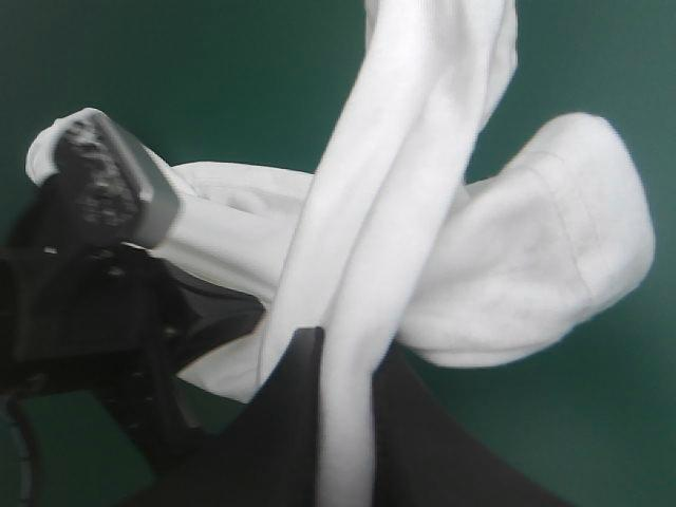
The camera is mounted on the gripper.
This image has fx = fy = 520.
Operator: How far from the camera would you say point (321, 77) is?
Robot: Around 368 millimeters.
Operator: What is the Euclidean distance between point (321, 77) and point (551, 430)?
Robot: Around 261 millimeters.
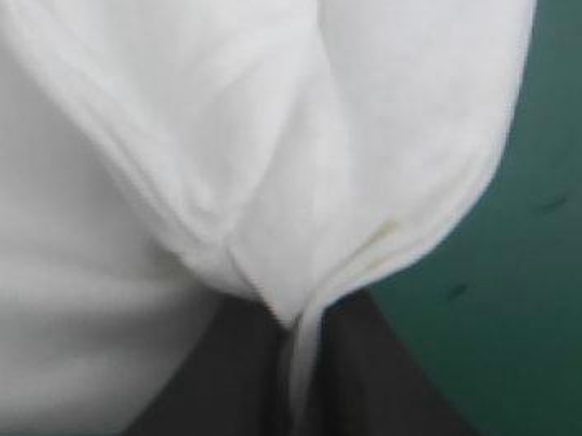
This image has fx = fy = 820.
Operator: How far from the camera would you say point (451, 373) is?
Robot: Around 224 millimeters.
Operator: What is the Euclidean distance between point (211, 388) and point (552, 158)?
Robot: Around 143 millimeters.
